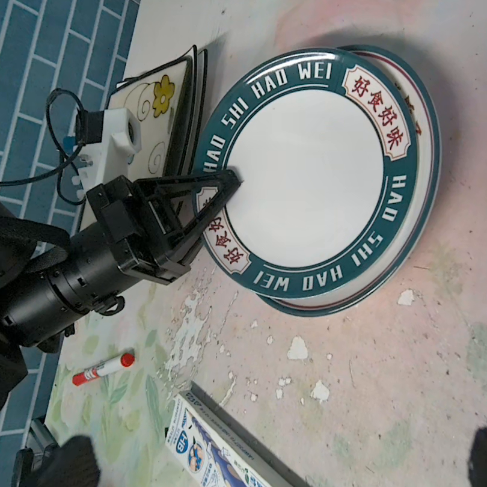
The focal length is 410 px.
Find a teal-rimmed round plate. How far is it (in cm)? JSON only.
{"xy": [312, 124], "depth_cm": 31.7}
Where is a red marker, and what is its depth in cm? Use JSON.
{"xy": [124, 360], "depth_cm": 49.4}
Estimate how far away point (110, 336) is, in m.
0.550
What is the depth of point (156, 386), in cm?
45.4
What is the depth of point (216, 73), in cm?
49.0
